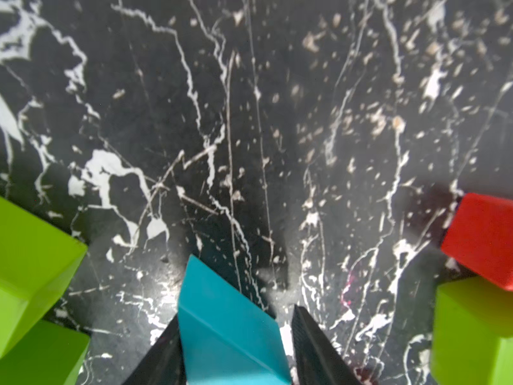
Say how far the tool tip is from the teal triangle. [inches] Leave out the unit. 0.8
